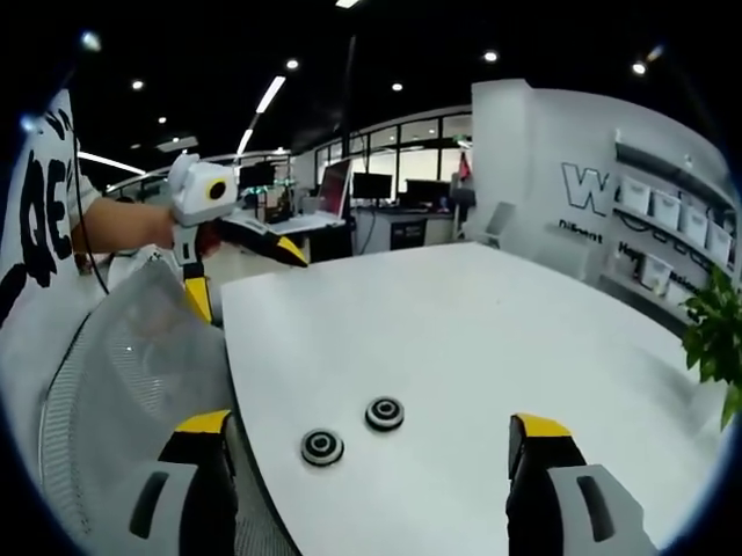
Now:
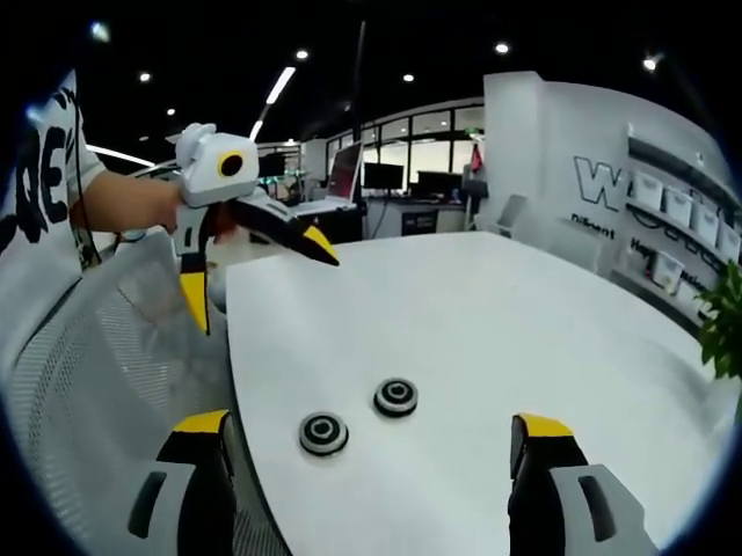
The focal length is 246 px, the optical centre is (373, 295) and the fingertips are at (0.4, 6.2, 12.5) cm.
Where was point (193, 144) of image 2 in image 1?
[183, 173]
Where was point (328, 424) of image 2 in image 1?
[326, 439]
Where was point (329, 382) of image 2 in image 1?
[322, 398]
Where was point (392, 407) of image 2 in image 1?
[381, 422]
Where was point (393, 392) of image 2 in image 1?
[382, 409]
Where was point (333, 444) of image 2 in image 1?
[330, 456]
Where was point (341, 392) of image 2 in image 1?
[334, 407]
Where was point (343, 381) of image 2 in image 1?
[335, 396]
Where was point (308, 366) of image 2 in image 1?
[304, 384]
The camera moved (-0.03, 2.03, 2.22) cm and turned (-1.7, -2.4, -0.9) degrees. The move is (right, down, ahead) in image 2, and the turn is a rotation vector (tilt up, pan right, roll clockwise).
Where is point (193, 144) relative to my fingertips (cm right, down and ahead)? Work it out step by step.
Match in image 1: (183, 173)
Lens distortion: too large to triangulate
Estimated depth ≈ 14.8 cm
Right of the camera ≈ -16.6 cm
Down from the camera ≈ -13.9 cm
Offset = (right, down, depth) - fingertips = (-16.6, -13.9, 14.8) - (0.4, 6.2, 12.5) = (-17.0, -20.1, 2.3) cm
Would closing now pinch that exact spot? no
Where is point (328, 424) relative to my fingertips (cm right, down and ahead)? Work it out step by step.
Match in image 1: (326, 439)
Lens distortion: too large to triangulate
Estimated depth ≈ 18.9 cm
Right of the camera ≈ -3.8 cm
Down from the camera ≈ 11.2 cm
Offset = (right, down, depth) - fingertips = (-3.8, 11.2, 18.9) - (0.4, 6.2, 12.5) = (-4.2, 5.0, 6.4) cm
Would closing now pinch that exact spot? no
